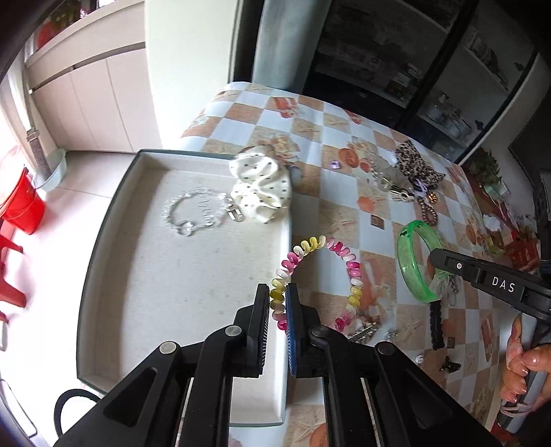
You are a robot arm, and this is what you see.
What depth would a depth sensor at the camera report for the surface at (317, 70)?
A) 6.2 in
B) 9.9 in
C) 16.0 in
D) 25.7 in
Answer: D
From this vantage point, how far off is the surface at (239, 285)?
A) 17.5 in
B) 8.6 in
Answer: B
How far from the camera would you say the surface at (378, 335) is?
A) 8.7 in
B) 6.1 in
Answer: A
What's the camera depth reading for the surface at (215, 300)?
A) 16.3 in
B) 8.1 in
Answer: B
